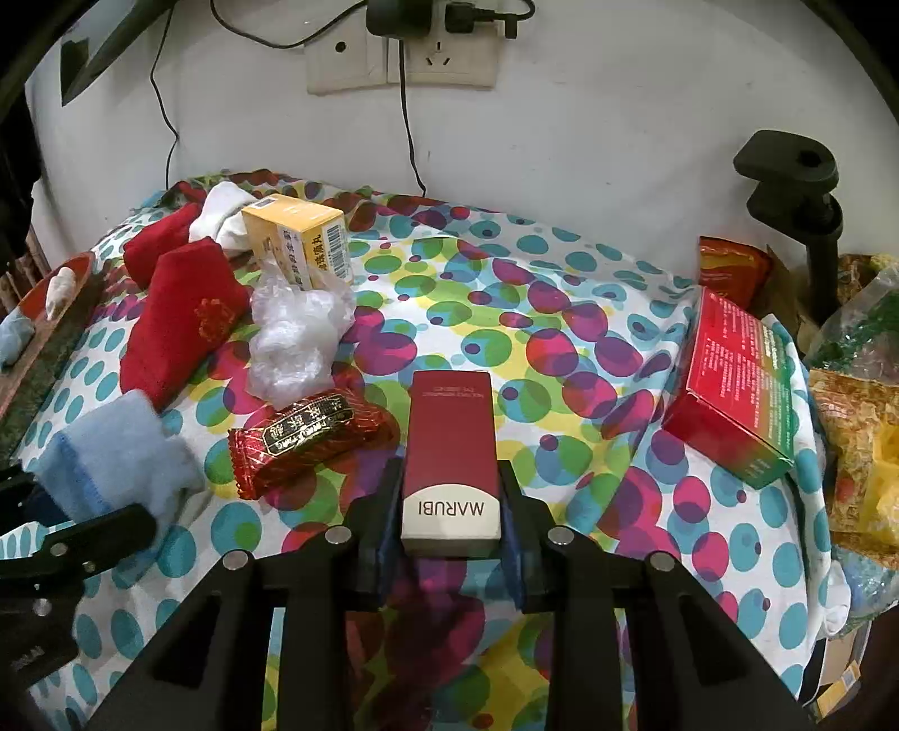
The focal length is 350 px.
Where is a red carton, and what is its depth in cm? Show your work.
Pixel: (450, 486)
Endpoints: (405, 463), (497, 464)
Apparent size = sqrt((497 - 405)^2 + (464 - 463)^2) = 92 px
True size: about 2.8 cm
Distance = focal length * true size / apparent size = 350 * 2.8 / 92 = 10.7 cm
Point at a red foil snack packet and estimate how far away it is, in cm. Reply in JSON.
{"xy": [332, 422], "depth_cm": 12.2}
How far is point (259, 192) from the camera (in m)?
0.305
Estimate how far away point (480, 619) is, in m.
0.085
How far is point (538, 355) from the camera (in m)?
0.168
